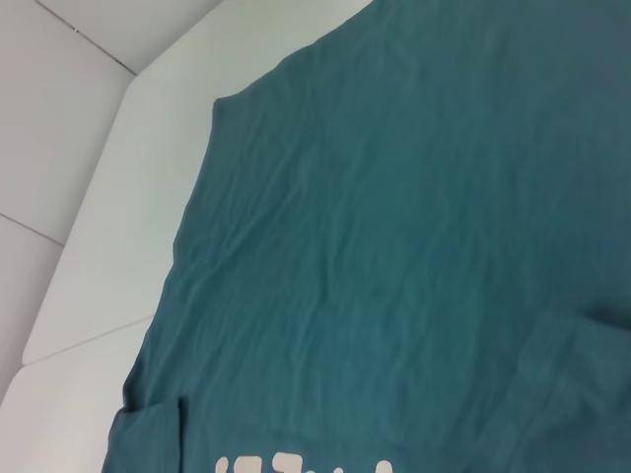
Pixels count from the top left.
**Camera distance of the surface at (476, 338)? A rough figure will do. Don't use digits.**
three hundred thirty-eight millimetres

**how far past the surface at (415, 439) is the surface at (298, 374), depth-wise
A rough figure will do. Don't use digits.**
ninety-four millimetres

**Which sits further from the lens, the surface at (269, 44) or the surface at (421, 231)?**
the surface at (269, 44)

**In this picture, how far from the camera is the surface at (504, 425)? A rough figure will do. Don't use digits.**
three hundred two millimetres

